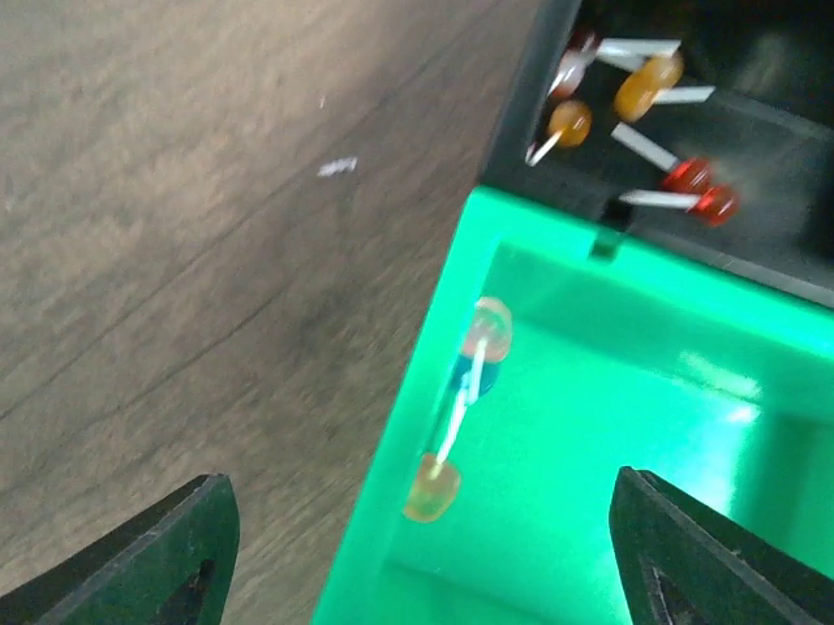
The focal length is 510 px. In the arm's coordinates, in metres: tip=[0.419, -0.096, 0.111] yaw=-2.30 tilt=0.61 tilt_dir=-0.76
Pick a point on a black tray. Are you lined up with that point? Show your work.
Black tray: at (762, 130)
Going straight down, the gripper lands at: (423, 488)
Offset right in the picture ~ 0.145 m
Offset up in the picture ~ 0.131 m
Picture right, in the arm's axes = (cos(yaw), sin(yaw)) = (cos(-2.30), sin(-2.30)) = (-0.666, -0.746)
Picture up, in the arm's axes = (-sin(yaw), cos(yaw)) = (0.746, -0.666)
Move = offset right * picture right + offset up * picture up = 0.145 * (-0.666, -0.746) + 0.131 * (0.746, -0.666) = (0.001, -0.195) m
Goal = tip + move = (0.419, -0.096) + (0.001, -0.195) = (0.420, -0.291) m
Distance to move = sqrt(0.001**2 + (-0.195)**2) = 0.195 m
Lined up (within 0.02 m)? 0.195 >= 0.02, so no
